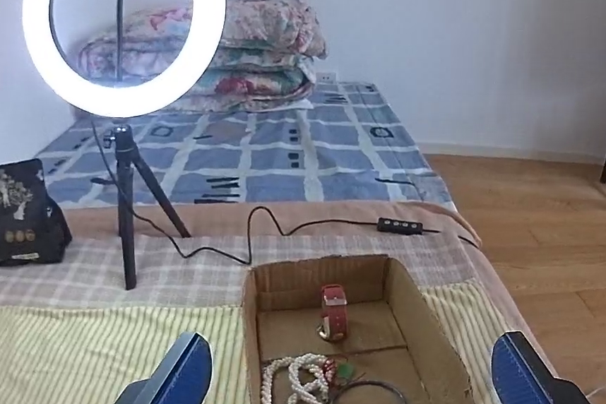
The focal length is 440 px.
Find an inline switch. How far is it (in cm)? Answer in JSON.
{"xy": [403, 227], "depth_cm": 65.5}
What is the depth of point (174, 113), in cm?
117.8
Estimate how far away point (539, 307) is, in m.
1.01
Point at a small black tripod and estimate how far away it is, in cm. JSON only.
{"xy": [128, 204], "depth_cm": 50.0}
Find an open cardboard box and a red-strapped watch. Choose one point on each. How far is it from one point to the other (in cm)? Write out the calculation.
Open cardboard box: pixel (435, 338), depth ≈ 39.5 cm
Red-strapped watch: pixel (334, 310), depth ≈ 41.4 cm
Difference across the image ≈ 9.9 cm
Depth difference = 41.4 − 39.5 = 1.9 cm
Straight-line distance = √(difference across the image² + depth difference²) = √(9.9² + 1.9²) = 10.1 cm
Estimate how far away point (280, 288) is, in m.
0.48
